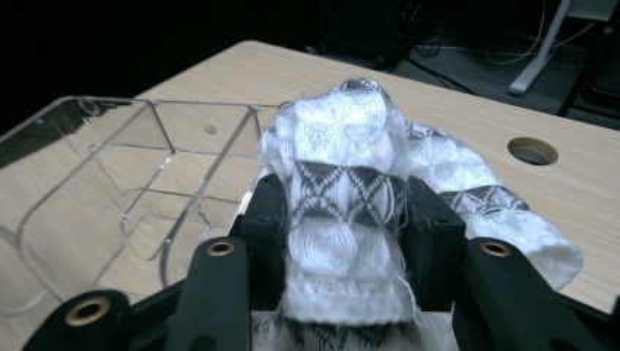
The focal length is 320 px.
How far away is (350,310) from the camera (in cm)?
6.5

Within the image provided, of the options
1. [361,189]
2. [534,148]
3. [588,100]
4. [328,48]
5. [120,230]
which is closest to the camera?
[361,189]

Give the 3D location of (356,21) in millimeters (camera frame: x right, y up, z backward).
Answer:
(252, 832, -1711)

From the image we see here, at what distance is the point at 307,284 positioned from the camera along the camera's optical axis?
0.221 ft

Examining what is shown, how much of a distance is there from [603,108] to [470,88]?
805mm

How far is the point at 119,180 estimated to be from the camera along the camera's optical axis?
0.386 metres

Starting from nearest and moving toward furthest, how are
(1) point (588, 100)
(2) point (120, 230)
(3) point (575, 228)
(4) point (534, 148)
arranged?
(3) point (575, 228) → (2) point (120, 230) → (4) point (534, 148) → (1) point (588, 100)

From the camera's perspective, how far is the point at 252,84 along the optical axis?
52.6 centimetres

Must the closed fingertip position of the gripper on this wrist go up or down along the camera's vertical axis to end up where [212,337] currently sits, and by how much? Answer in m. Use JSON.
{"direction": "down", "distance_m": 0.017}

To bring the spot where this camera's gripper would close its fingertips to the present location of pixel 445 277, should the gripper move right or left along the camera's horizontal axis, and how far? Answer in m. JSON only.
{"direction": "right", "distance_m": 0.023}

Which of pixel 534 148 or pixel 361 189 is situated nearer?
pixel 361 189

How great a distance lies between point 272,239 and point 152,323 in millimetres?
29

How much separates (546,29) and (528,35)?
85 millimetres

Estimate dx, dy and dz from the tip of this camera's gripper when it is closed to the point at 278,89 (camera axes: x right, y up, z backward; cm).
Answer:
(-5.8, 14.2, -39.3)

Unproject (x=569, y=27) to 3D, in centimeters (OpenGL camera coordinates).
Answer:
(141.1, 80.3, -171.2)

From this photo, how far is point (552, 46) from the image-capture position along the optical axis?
5.492 ft

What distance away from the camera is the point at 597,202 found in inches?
11.88

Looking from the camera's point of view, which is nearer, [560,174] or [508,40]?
[560,174]

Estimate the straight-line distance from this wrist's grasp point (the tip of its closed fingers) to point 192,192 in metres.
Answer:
0.285

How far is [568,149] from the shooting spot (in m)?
0.355

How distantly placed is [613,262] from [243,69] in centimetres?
54.8

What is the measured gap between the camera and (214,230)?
1.033ft

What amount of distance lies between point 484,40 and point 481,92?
0.485m

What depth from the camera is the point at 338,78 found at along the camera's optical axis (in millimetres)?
516

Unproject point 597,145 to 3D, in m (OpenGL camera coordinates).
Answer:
(0.326, 0.033, -0.356)

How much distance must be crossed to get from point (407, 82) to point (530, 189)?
0.796 ft

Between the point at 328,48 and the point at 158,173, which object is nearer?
the point at 158,173
